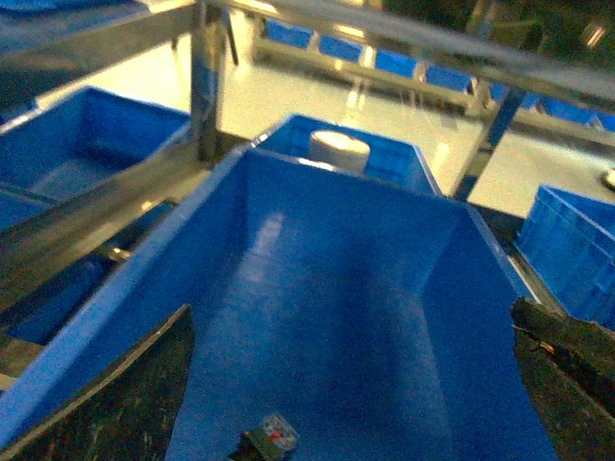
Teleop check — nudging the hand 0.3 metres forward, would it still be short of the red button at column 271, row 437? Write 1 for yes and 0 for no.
0
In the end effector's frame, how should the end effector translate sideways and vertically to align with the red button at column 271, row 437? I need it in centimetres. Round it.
Left 5 centimetres, then down 25 centimetres.
